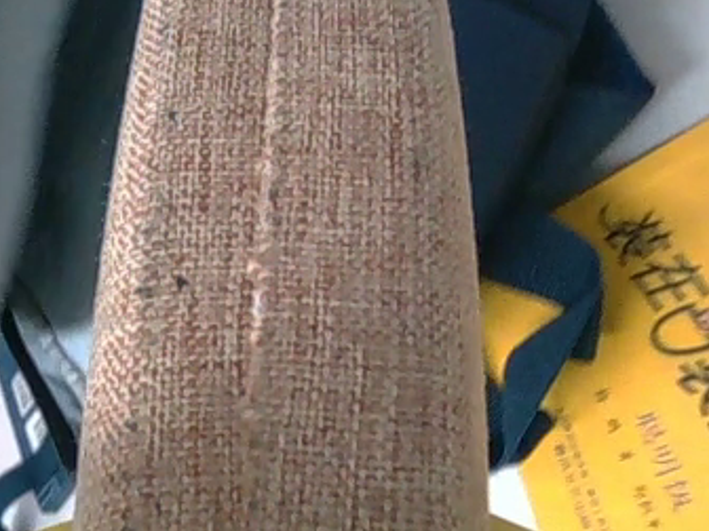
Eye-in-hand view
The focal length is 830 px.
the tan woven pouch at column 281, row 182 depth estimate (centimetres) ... 6.4
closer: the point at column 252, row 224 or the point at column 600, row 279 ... point at column 252, row 224
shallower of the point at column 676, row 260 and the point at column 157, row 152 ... point at column 157, row 152
